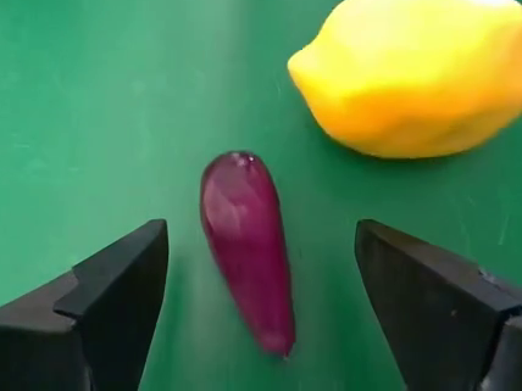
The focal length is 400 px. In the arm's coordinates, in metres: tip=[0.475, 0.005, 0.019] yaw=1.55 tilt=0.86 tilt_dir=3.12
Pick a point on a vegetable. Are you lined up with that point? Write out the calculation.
Vegetable: pixel (249, 246)
Where the gripper would land, going straight down: (264, 244)
Error right in the picture ≈ -0.004 m
Error up in the picture ≈ -0.001 m
Picture right, in the arm's axes = (cos(yaw), sin(yaw)) = (cos(1.55), sin(1.55)) = (0.021, 1.000)
Picture up, in the arm's axes = (-sin(yaw), cos(yaw)) = (-1.000, 0.021)
Move = error right * picture right + error up * picture up = -0.004 * (0.021, 1.000) + (-0.001) * (-1.000, 0.021) = (0.001, -0.004) m
Goal = tip + move = (0.475, 0.005) + (0.001, -0.004) = (0.476, 0.001) m
Length of the move = sqrt(0.001^2 + (-0.004)^2) = 0.004 m
Lined up (within 0.02 m)? 0.004 < 0.02, so yes
